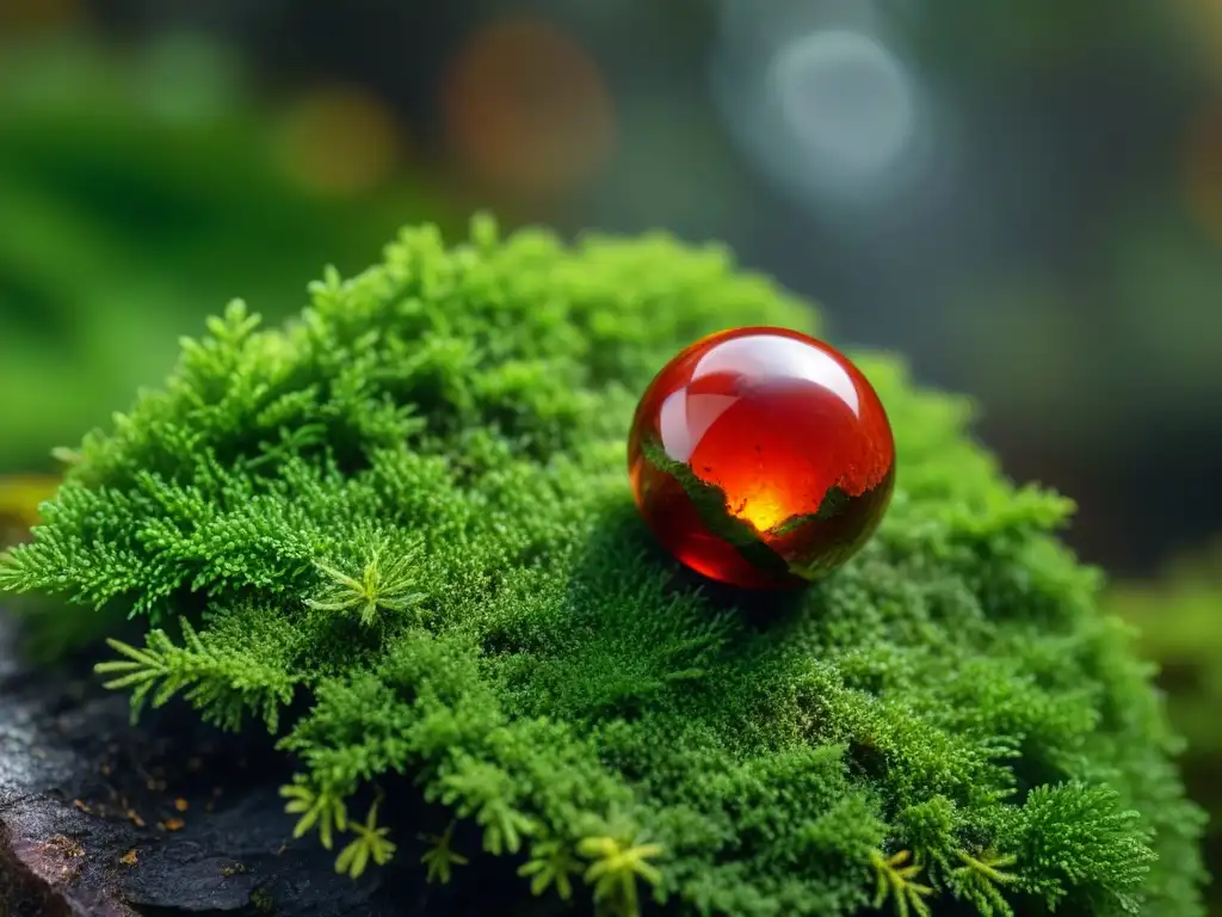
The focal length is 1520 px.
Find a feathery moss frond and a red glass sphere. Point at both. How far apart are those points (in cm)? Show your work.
Feathery moss frond: pixel (202, 676), depth ~ 8.8 cm
Red glass sphere: pixel (760, 457), depth ~ 9.2 cm
Gap across the image ~ 3.5 cm
Depth gap = 9.2 - 8.8 = 0.4 cm
Straight-line distance = sqrt(gap across the image**2 + depth gap**2) = sqrt(3.5**2 + 0.4**2) = 3.5 cm
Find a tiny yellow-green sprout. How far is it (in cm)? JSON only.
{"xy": [368, 589], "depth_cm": 9.0}
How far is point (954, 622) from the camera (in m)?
0.106
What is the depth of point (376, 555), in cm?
9.1
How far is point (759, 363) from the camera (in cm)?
9.3
